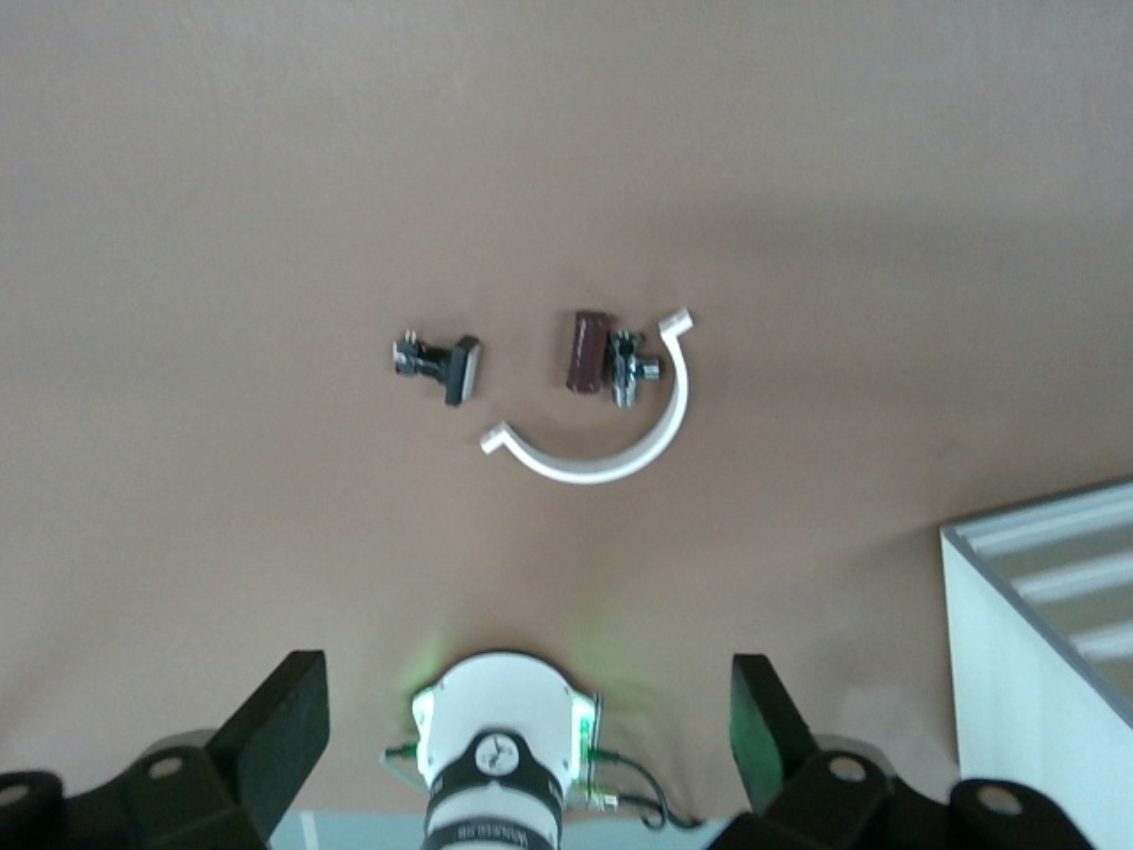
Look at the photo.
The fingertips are 41 cm off the tabletop.
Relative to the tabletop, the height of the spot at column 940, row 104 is 0 cm.
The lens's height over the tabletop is 53 cm.
